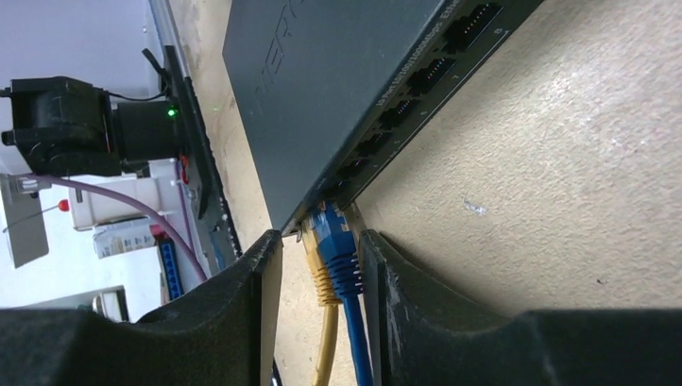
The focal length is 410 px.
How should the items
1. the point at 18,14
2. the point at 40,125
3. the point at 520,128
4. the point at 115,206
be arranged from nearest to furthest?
the point at 520,128 → the point at 40,125 → the point at 18,14 → the point at 115,206

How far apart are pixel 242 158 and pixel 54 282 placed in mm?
2379

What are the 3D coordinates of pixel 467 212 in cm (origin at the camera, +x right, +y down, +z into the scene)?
(3.3, 0.5, 10.9)

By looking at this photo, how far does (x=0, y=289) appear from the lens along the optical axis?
2.005 m

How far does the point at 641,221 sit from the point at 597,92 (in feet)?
0.080

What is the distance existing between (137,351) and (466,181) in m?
0.089

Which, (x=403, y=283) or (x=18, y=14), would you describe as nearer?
(x=403, y=283)

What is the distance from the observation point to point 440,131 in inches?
4.45

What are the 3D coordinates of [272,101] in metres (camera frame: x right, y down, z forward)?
(-0.025, -0.034, 0.151)

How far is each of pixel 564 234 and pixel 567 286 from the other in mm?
11

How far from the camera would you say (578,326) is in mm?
34

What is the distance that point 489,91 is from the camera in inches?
3.81

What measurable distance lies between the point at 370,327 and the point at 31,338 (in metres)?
0.097

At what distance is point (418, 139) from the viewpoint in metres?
0.122

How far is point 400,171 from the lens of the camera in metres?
0.131

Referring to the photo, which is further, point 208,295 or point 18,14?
point 18,14

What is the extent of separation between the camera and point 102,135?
372mm

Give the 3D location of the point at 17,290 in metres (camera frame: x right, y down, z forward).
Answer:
(-1.673, 0.503, 2.035)

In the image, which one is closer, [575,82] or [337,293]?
[575,82]

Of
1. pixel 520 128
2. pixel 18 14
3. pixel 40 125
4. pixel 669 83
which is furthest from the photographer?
pixel 18 14

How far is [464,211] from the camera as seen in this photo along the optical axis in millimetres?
110

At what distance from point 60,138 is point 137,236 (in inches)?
17.71

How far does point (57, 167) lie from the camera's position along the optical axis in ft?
1.189
